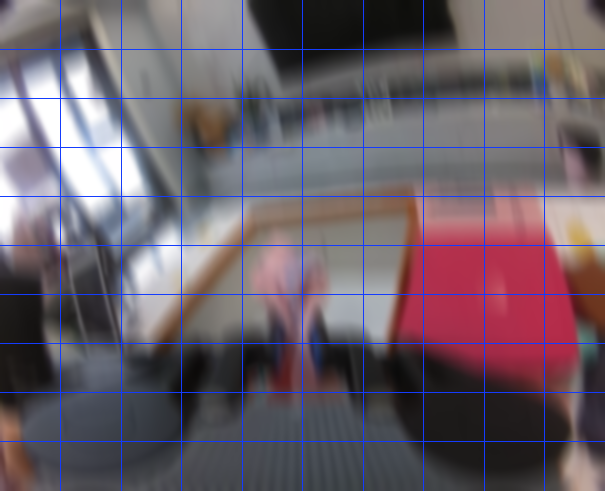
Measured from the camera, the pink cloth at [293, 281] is 0.5 ft away.
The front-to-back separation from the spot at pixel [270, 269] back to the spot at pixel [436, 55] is 3.4 ft.
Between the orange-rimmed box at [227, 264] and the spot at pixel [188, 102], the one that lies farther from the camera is the spot at pixel [188, 102].
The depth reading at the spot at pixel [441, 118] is 4.1 ft.
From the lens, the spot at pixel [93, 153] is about 8.2 ft away.
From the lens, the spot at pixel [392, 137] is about 4.8 ft away.
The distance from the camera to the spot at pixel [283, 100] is 6.1 ft.
